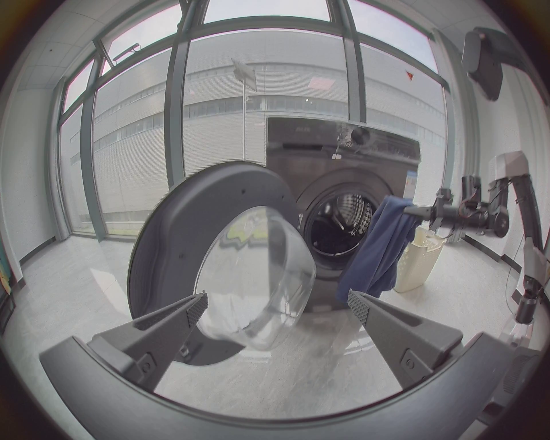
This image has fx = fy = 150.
The z-distance from the camera to point (298, 159) is 42.3 cm.
Between point (289, 160) and point (280, 204), the one closer to the camera is point (280, 204).
The distance of point (280, 204) from point (298, 159) is about 17.8 cm.
Relative to the camera, point (396, 205) sits at a depth of 29.6 cm.
Given point (345, 189) and point (386, 219), the farther one from the lens is point (345, 189).
Point (315, 140) appears at a camera distance of 39.2 cm.
